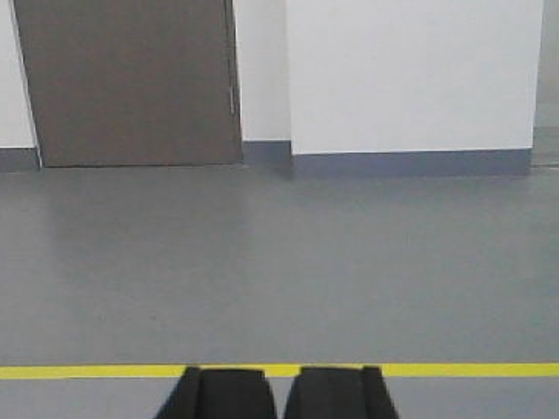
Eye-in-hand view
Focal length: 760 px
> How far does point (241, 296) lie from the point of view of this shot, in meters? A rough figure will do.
About 2.17m
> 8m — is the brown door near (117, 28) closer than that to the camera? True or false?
True
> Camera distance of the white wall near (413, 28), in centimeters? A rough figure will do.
About 289cm
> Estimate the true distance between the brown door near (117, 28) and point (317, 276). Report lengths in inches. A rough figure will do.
About 62in
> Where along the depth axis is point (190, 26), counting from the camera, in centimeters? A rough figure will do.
About 319cm
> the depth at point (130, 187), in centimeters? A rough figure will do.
About 316cm
